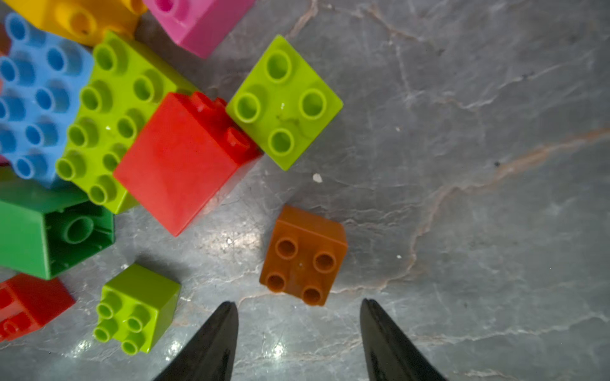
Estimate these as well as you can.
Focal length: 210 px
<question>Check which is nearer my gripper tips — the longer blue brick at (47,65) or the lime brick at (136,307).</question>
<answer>the lime brick</answer>
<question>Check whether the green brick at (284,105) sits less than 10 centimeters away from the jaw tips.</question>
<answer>yes</answer>
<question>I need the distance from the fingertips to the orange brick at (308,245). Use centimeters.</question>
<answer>3.0 centimeters</answer>
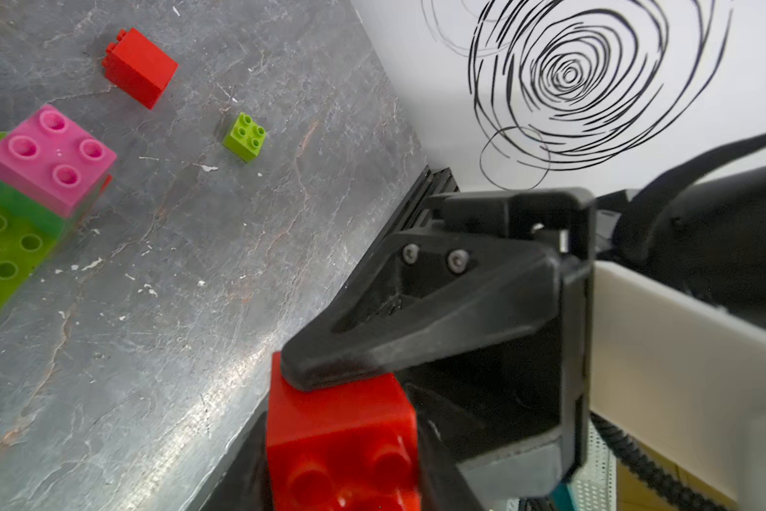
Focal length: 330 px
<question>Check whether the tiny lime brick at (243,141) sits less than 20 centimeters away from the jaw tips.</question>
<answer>no</answer>
